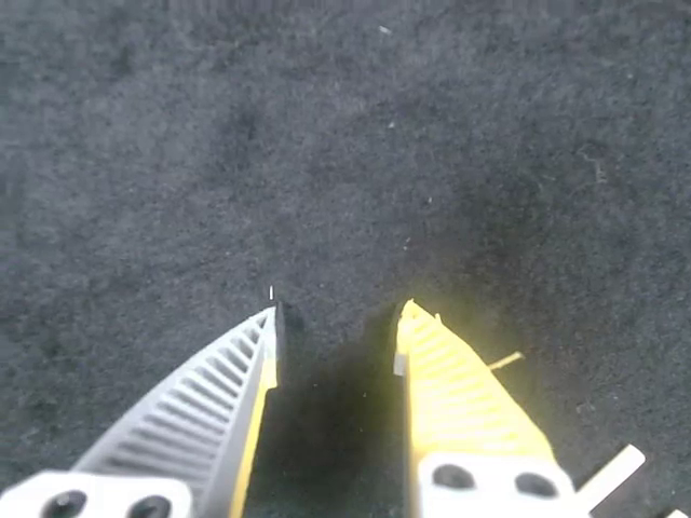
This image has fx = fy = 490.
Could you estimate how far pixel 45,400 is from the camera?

about 12.2cm

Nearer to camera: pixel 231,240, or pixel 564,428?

pixel 231,240

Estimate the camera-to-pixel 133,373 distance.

about 12.3cm

